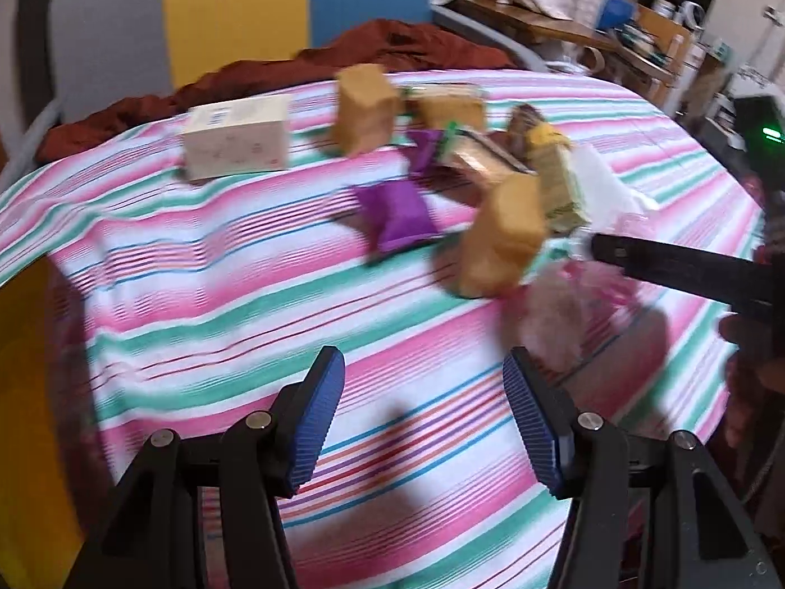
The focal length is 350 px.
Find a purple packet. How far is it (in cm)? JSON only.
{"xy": [395, 209], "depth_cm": 21.6}
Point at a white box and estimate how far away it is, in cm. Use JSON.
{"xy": [226, 137], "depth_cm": 23.6}
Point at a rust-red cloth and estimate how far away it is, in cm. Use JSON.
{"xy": [401, 46], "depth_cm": 57.2}
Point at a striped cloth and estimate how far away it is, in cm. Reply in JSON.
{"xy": [217, 287], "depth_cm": 20.2}
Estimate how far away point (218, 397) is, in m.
0.16
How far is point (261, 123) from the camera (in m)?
0.24
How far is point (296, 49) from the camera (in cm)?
74.3
